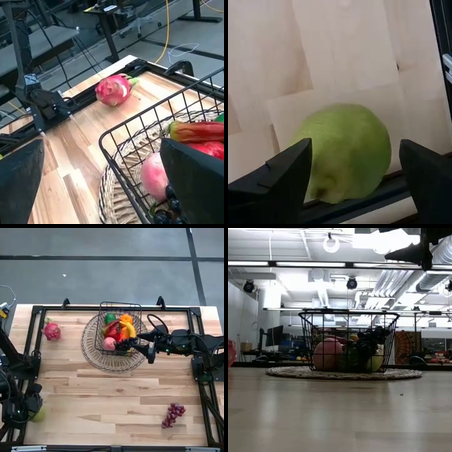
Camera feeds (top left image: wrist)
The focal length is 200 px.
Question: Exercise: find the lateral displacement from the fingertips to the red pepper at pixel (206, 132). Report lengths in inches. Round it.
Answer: 7 inches to the right

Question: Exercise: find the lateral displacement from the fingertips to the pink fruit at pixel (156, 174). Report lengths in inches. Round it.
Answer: 4 inches to the right

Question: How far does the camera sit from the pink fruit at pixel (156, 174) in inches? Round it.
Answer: 12 inches

